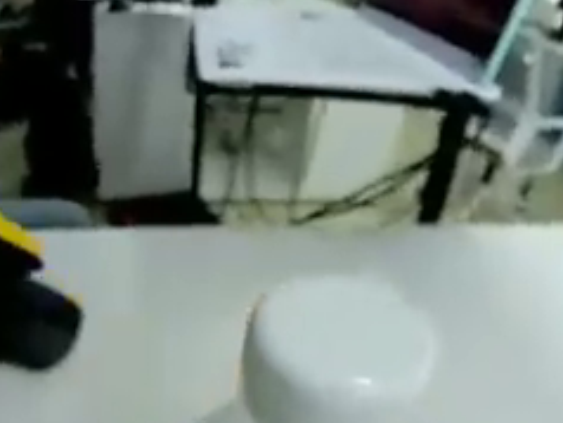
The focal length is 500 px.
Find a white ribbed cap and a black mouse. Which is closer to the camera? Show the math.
White ribbed cap: pixel (339, 358), depth ~ 7.5 cm
Black mouse: pixel (20, 322), depth ~ 27.7 cm
Compare the depths: 7.5 < 27.7
Closer to the camera: white ribbed cap
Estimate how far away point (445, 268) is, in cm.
42.4
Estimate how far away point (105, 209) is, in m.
1.750
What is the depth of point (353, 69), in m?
0.397
